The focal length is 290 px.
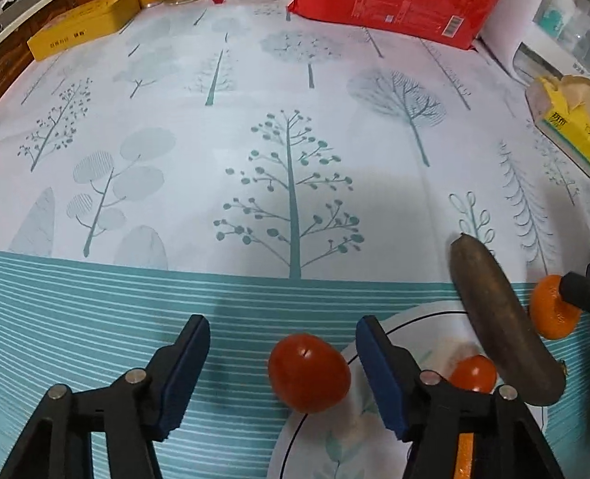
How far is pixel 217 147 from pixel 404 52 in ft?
0.854

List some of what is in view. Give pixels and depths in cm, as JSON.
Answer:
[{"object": "red tomato", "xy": [308, 373], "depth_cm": 10.4}, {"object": "smaller tomato", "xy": [473, 373], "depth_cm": 11.2}, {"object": "counter", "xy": [234, 119], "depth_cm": 19.2}, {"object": "white plate", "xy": [327, 468], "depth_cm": 10.8}]

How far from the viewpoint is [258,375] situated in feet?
0.414

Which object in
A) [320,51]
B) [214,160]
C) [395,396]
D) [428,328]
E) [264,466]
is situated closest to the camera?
[395,396]

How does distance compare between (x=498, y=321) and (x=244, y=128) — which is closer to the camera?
(x=498, y=321)

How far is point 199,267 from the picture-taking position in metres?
0.145

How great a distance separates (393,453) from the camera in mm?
113

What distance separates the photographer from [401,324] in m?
0.143

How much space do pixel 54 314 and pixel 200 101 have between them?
0.611ft

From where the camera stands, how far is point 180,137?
0.596ft

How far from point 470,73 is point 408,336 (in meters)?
0.349

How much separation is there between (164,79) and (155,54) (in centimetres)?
6.3

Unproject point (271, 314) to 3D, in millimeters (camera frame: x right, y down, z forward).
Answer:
(-12, 37, 139)

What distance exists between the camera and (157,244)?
14.8 centimetres

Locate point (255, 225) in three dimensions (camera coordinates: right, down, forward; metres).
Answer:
(-0.022, -0.008, 0.158)

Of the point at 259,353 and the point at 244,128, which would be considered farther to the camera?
the point at 244,128

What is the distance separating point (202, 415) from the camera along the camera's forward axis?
0.115 m

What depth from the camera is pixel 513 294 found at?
0.124 meters
